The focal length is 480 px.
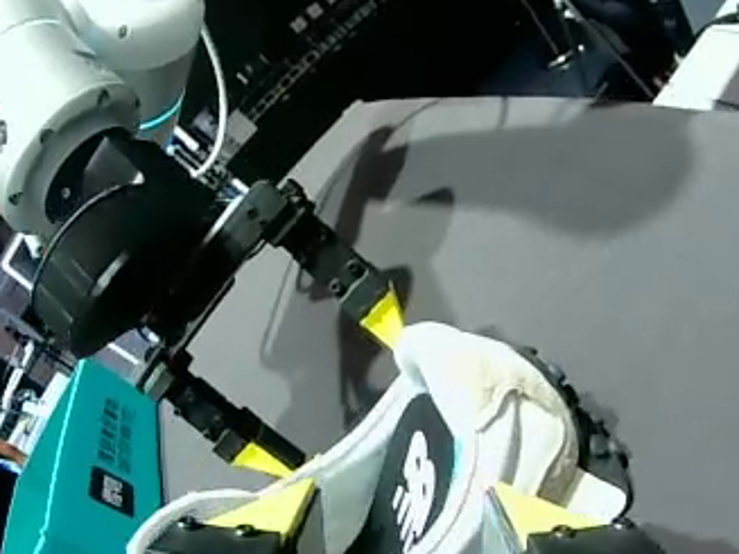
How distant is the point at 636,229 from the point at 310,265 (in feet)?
0.67

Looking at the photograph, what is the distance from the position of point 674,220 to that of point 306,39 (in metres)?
2.38

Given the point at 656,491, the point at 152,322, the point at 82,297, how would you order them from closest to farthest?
the point at 82,297 → the point at 656,491 → the point at 152,322

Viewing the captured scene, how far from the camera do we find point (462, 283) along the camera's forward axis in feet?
1.18

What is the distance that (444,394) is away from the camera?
153 mm

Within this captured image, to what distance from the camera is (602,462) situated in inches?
7.19

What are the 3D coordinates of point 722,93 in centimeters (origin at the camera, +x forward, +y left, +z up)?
(55.0, -52.8, 29.8)

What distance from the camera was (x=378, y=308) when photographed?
216 mm

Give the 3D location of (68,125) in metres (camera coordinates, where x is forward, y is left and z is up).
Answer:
(0.189, 0.146, 0.074)

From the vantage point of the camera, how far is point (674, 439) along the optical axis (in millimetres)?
179

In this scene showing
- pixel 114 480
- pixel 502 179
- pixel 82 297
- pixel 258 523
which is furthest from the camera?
pixel 114 480

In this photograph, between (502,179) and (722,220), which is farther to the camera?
(502,179)

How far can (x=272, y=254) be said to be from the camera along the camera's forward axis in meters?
0.70

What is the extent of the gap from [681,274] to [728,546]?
15.1cm

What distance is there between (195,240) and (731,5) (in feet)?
3.37

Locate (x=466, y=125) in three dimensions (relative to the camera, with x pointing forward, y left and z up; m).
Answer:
(0.523, -0.108, 0.175)

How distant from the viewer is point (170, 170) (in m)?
0.22

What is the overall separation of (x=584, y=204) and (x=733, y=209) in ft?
0.37

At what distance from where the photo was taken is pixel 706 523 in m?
0.14

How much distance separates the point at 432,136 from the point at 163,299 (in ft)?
1.42

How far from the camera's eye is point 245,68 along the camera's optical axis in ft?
7.23

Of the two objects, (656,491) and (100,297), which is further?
(656,491)

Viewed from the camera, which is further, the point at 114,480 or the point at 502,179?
the point at 114,480
